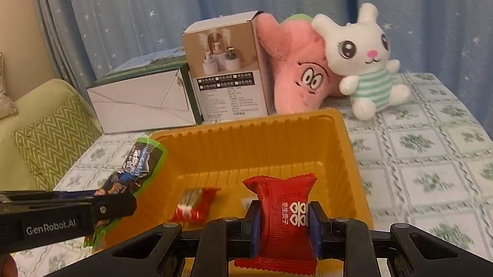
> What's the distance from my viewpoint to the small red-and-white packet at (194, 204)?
30 cm
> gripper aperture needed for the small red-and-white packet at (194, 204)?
4 cm
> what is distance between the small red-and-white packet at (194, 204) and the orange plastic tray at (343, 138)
19 cm
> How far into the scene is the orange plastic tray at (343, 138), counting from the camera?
30 cm
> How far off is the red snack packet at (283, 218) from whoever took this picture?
13 cm
